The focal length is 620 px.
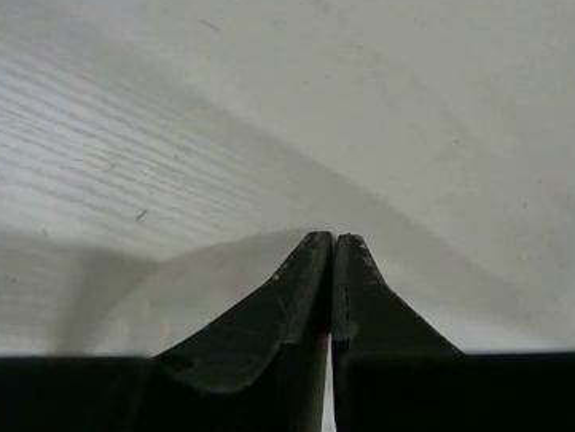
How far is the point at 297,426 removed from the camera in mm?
81

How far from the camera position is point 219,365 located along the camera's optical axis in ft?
0.249

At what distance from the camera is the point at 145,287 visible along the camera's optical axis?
0.260 m

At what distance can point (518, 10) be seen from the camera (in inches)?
17.33

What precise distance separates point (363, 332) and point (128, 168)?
0.185 metres

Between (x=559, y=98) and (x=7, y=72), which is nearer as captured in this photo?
(x=7, y=72)

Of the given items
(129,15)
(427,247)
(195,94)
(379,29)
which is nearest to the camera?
(129,15)

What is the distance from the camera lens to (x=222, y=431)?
5.0 cm

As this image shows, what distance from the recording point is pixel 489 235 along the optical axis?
1.400 ft

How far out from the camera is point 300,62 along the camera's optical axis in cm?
30.5

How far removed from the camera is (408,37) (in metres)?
0.359

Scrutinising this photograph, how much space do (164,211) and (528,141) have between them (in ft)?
1.007

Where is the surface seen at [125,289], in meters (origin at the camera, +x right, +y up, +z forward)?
(-0.063, -0.029, 0.255)

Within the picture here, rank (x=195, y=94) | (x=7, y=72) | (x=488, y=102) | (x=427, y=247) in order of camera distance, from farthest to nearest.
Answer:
1. (x=488, y=102)
2. (x=427, y=247)
3. (x=195, y=94)
4. (x=7, y=72)

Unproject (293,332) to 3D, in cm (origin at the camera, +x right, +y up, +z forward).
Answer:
(0.1, -1.6, 8.8)

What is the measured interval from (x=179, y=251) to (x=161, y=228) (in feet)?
0.043

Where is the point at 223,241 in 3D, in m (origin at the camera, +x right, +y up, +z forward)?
(-0.028, -0.011, 0.284)

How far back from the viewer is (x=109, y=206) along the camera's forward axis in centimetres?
24.8

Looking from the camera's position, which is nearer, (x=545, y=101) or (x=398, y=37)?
(x=398, y=37)

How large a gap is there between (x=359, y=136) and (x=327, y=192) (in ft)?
0.126

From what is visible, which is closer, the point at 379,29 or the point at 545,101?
the point at 379,29

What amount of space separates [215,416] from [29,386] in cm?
1.6

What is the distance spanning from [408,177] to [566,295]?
23.7 cm
